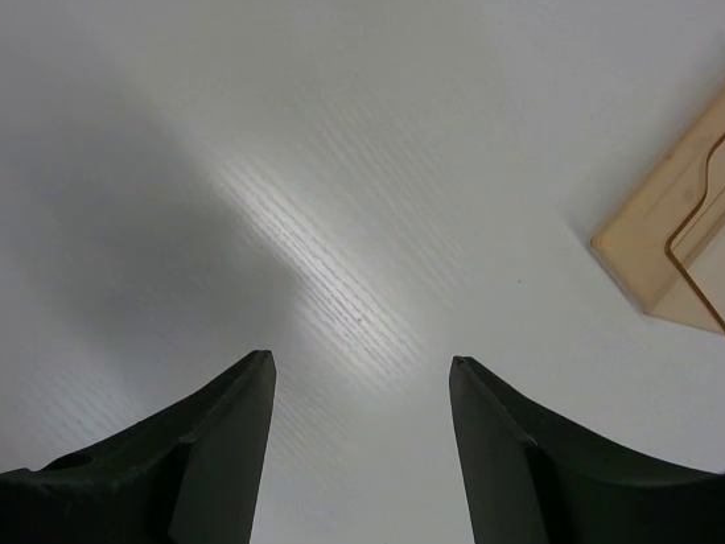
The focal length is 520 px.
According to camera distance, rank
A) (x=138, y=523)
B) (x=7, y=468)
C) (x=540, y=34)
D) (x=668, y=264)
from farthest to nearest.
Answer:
1. (x=668, y=264)
2. (x=540, y=34)
3. (x=7, y=468)
4. (x=138, y=523)

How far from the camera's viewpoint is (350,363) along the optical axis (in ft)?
0.952

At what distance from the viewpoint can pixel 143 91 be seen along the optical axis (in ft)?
0.823

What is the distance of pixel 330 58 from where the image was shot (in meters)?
0.272

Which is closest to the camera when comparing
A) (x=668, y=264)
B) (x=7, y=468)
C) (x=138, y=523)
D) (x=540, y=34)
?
(x=138, y=523)

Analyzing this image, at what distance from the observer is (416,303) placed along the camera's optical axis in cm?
29.7

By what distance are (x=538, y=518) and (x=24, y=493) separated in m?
0.065

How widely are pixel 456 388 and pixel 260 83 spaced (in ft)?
0.626

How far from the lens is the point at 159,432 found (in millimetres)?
89

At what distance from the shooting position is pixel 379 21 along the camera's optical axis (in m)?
0.277

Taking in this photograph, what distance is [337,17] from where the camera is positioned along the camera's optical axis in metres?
0.271

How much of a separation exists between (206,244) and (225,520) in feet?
0.599

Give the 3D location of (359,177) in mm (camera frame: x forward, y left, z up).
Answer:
(282, 1, 50)

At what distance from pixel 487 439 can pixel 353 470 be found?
0.210 metres

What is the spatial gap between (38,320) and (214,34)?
162 mm

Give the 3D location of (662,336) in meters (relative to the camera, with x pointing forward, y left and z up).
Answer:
(0.348, -0.204, -0.044)

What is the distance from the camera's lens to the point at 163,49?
251mm

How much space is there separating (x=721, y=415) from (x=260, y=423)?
377 mm

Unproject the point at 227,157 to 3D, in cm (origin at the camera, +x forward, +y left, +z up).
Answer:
(26.3, 6.7, 5.7)

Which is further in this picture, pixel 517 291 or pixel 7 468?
pixel 517 291

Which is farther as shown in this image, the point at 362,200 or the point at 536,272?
the point at 536,272

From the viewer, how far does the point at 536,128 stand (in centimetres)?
30.7

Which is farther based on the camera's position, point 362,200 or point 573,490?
point 362,200
